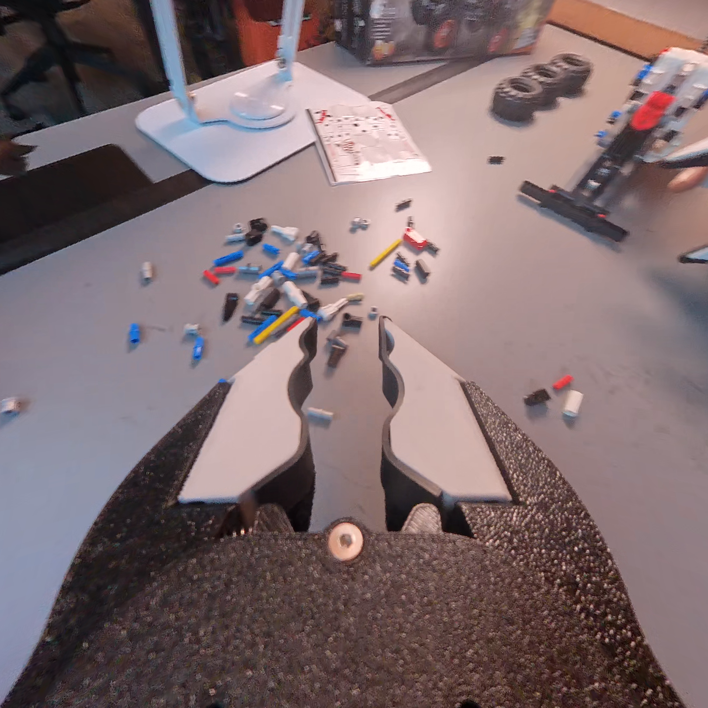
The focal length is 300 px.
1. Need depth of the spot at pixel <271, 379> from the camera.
9.6 cm
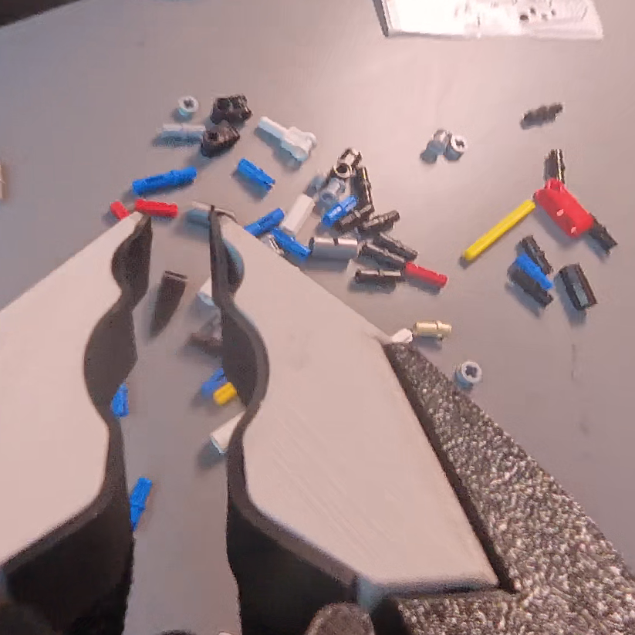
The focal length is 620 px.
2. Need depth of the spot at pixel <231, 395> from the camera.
19.6 cm
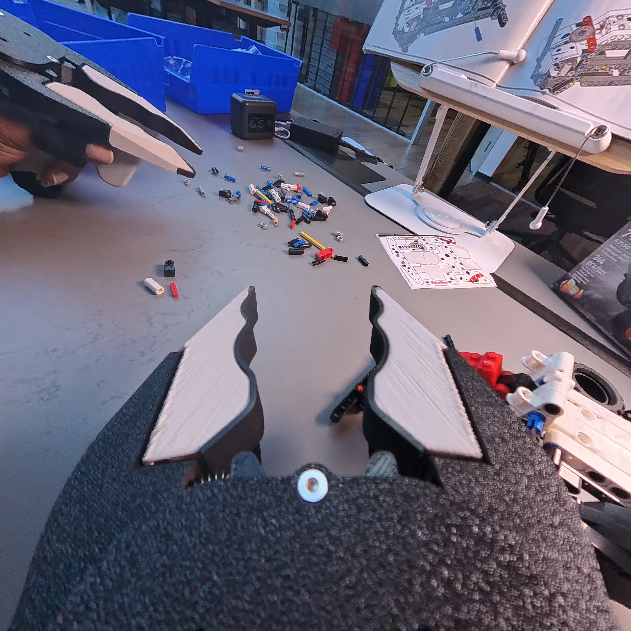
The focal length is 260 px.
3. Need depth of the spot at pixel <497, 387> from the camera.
13.4 cm
